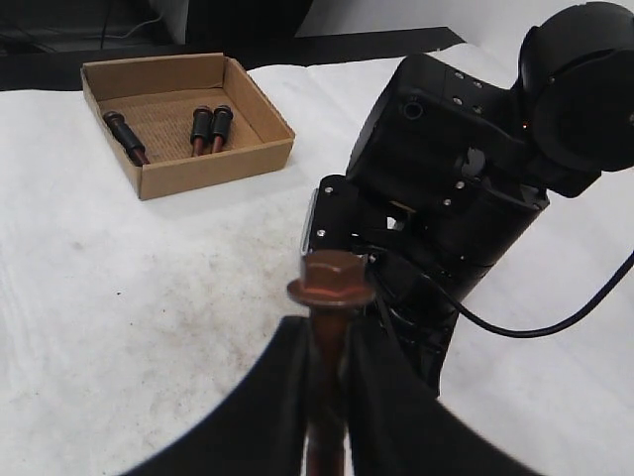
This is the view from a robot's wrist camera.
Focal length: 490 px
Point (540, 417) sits 39 centimetres from the camera.
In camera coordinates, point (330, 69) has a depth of 67 centimetres.
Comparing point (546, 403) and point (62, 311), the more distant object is point (546, 403).
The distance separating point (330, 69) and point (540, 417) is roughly 49 centimetres.
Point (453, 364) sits 40 centimetres from the camera.
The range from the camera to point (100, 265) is 37 centimetres.
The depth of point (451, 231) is 27 centimetres.
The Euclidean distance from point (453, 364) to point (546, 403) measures 8 centimetres.
